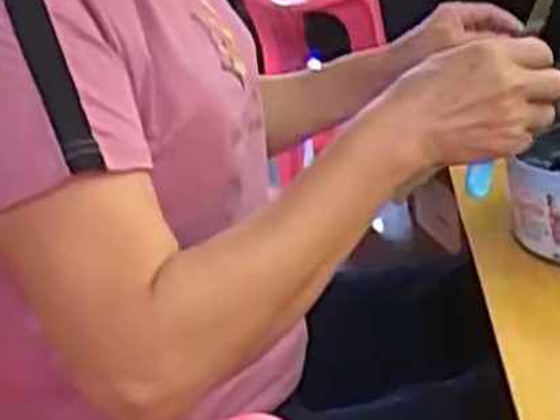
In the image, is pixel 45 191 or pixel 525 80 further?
pixel 525 80

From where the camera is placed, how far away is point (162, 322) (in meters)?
0.607

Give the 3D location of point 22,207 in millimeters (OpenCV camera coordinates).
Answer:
(-154, -1, 628)

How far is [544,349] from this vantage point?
780 mm

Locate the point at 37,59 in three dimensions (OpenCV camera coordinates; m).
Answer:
(-0.149, -0.092, 0.642)

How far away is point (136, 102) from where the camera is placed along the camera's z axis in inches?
28.33

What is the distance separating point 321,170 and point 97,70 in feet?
0.512

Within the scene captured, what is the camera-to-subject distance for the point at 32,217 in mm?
623

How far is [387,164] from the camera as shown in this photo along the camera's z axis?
26.60 inches

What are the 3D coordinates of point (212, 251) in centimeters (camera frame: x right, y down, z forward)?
(-4.2, 2.5, 63.9)

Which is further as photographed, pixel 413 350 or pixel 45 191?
pixel 413 350

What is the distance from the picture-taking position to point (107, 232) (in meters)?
0.608

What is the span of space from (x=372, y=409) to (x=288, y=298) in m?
0.262

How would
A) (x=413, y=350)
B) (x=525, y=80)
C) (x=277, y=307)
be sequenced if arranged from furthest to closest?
(x=413, y=350)
(x=525, y=80)
(x=277, y=307)

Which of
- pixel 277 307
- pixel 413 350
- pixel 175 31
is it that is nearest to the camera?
pixel 277 307

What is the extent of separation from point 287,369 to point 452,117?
0.311m

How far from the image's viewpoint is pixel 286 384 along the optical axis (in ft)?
2.967

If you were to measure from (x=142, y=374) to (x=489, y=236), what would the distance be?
0.368 m

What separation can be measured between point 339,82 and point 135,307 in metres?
0.552

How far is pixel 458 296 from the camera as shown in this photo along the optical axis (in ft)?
3.213

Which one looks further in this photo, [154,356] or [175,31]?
[175,31]

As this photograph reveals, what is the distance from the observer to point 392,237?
117.28 inches

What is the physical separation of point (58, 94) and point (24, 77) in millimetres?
27
